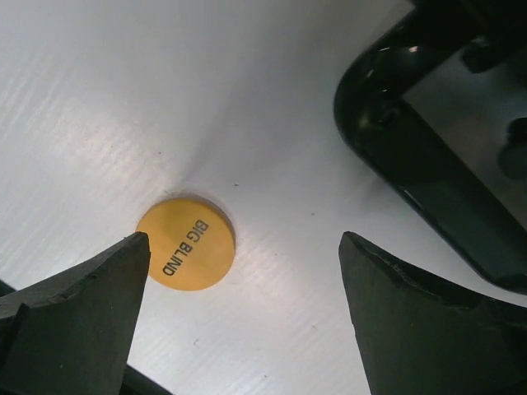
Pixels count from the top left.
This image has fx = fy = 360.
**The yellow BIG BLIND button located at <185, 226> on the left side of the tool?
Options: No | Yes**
Yes

